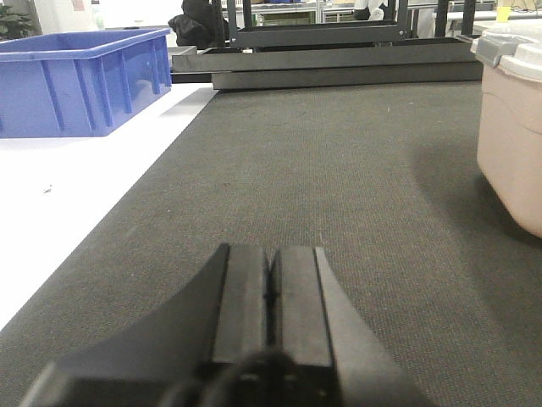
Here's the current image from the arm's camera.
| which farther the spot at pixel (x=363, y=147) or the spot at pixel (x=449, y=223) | the spot at pixel (x=363, y=147) |
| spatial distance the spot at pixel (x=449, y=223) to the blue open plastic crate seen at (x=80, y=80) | 651 mm |
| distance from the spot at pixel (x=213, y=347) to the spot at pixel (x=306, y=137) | 603 mm |
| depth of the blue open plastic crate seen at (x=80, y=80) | 751 mm |
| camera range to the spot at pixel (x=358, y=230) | 397 mm |
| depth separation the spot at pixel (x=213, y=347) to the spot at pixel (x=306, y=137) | 590 mm |
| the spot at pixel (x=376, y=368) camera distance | 69 mm |
